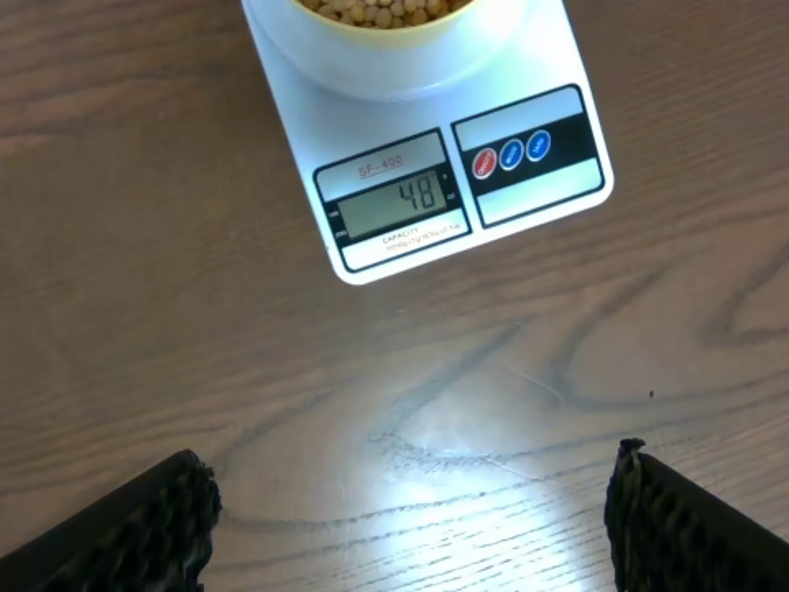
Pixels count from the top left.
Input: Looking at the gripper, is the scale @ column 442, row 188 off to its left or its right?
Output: To bring the tool in line with the scale @ column 442, row 188, nudge it right.
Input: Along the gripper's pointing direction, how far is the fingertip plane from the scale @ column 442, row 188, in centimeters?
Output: Along the tool axis, the scale @ column 442, row 188 sits beyond the tool tip by 19.5 centimeters.
